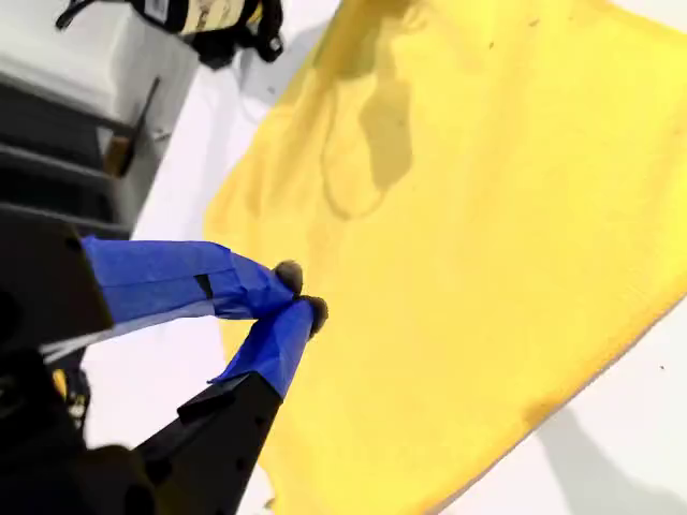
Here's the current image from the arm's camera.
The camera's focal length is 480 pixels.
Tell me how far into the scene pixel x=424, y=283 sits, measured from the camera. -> 26.4 cm
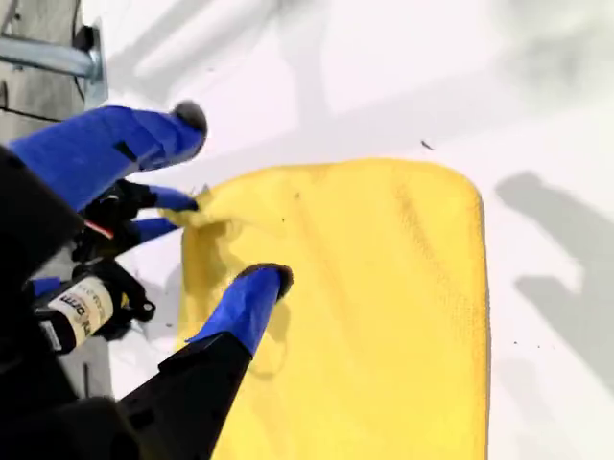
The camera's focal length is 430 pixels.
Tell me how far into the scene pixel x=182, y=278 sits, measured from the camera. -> 40.9 cm
